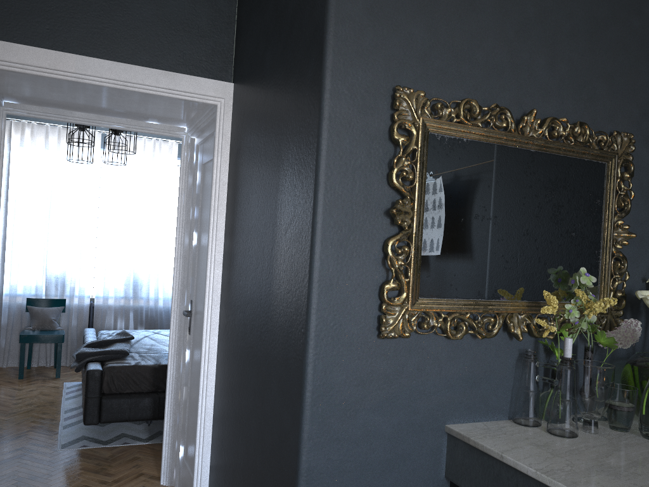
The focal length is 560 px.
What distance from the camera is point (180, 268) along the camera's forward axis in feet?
11.5

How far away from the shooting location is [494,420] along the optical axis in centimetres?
192

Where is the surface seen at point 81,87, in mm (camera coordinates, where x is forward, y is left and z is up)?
(2713, 1173, 795)

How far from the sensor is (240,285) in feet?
7.65

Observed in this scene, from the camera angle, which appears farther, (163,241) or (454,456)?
(163,241)

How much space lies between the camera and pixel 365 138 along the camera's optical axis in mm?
1692

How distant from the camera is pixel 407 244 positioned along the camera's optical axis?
176 cm

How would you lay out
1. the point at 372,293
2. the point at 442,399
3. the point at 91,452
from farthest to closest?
the point at 91,452 > the point at 442,399 > the point at 372,293

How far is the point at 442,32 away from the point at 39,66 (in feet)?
5.37

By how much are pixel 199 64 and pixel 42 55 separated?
2.14ft

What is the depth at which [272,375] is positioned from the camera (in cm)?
190

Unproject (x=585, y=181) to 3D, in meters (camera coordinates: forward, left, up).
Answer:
(2.03, -0.94, 0.26)

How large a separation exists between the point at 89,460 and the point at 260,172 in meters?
2.75

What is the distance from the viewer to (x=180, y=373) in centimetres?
350

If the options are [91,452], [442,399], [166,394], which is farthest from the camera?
[91,452]

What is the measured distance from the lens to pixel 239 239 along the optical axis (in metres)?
2.39

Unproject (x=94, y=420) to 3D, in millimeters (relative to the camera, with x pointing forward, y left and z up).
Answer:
(4079, 1672, -1220)

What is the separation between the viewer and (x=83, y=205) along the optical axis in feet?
21.6

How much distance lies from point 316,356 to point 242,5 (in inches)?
68.9

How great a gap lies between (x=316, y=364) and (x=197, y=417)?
4.06 feet

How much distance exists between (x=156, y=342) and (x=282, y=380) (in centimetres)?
347

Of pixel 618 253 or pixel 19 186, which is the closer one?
pixel 618 253
